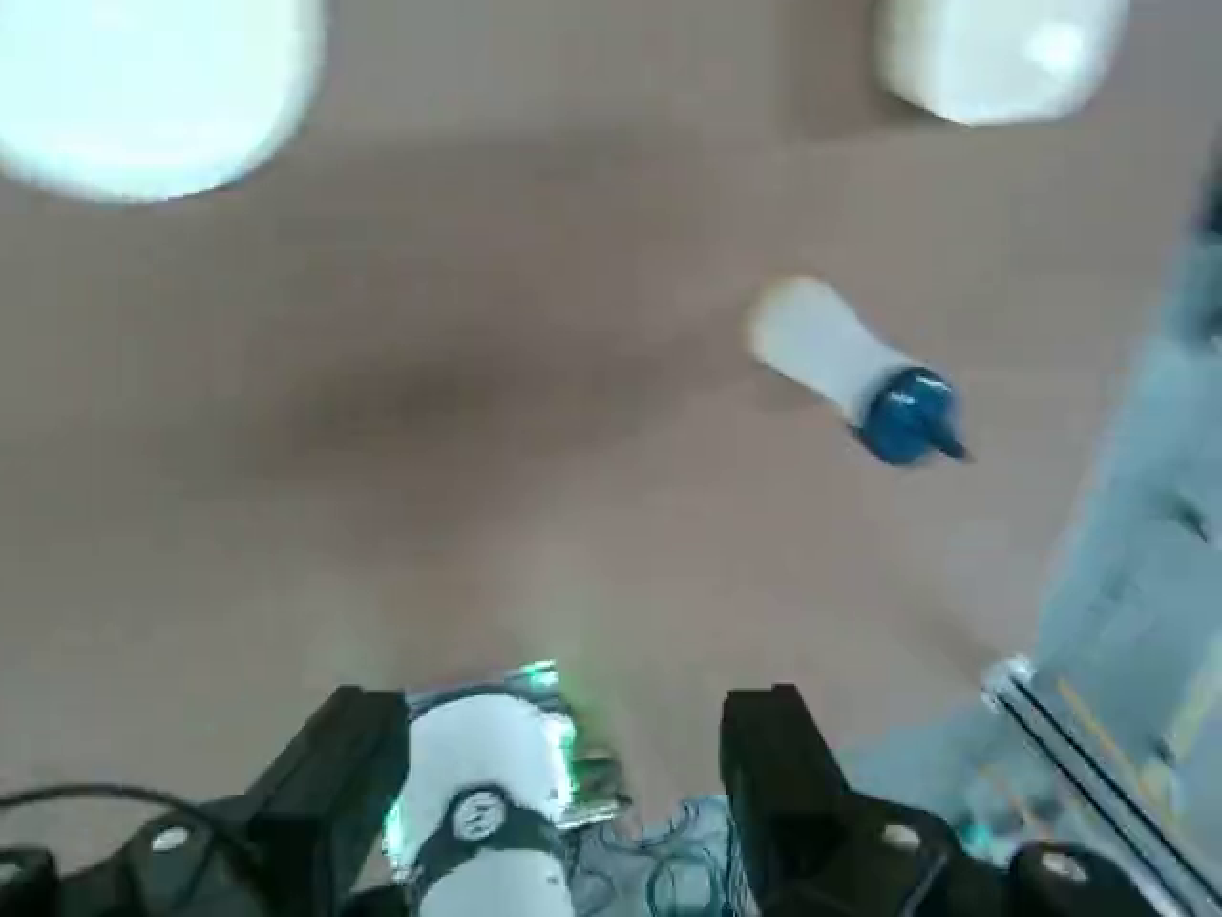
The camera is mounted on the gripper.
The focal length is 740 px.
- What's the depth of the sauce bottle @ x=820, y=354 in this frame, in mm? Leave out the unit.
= 479
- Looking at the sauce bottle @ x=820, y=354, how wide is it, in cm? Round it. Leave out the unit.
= 5
